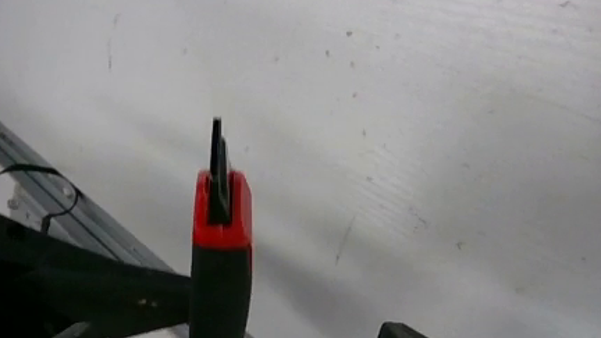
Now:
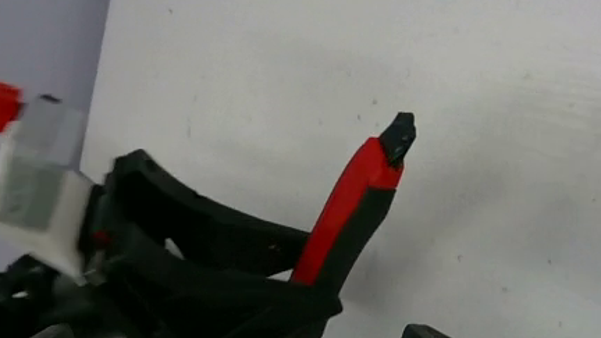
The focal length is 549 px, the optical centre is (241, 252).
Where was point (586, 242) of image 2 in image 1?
out of view
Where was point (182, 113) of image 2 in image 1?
[97, 43]
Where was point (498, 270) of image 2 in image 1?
[509, 262]
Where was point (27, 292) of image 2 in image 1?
moved
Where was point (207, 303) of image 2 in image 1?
moved
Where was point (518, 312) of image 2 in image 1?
[534, 316]
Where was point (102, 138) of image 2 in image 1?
[2, 73]
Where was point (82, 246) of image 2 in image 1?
moved
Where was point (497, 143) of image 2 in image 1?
[513, 94]
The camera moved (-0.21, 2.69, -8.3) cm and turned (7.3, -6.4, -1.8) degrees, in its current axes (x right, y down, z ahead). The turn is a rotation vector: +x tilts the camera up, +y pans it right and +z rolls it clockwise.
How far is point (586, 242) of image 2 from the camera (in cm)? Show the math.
Match in image 1: out of view, so can't triangulate
Depth by eye ≈ 26.3 cm
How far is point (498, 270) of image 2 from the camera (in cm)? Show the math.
Match in image 1: (509, 262)
Lens distortion: small
Corrected for the turn = (509, 262) rotated by (-7.3, 6.4, 1.8) degrees = (592, 346)
Disparity in x = 592 - 498 = 94 px
Pixels from centre = 592 - 241 = 351 px
Depth = (focal length * move right - pixels from centre * move ahead) / disparity = (549 * (-0.21) - 351 * (-8.3)) / 94 = (-115.29 - (-2913.3)) / 94 = 2798.01 / 94 = 29.8 cm
